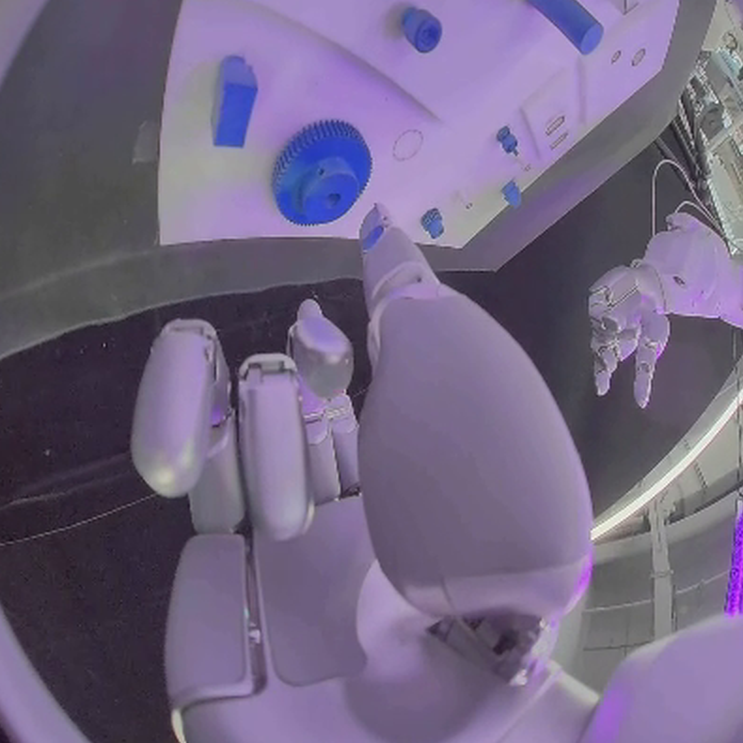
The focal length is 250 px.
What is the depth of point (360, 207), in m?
0.192
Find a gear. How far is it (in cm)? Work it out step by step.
Position in the image: (324, 172)
Edges: (281, 213), (361, 133)
Span in the image = √((361 − 281)² + (213 − 133)²) = 113 px
Physical span ≈ 5.8 cm
Distance = focal length × physical span / span in the image = 250 × 5.8 / 113 = 12.8 cm
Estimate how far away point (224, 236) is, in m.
0.141
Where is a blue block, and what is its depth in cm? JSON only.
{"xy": [232, 102], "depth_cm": 6.0}
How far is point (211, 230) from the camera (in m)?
0.130
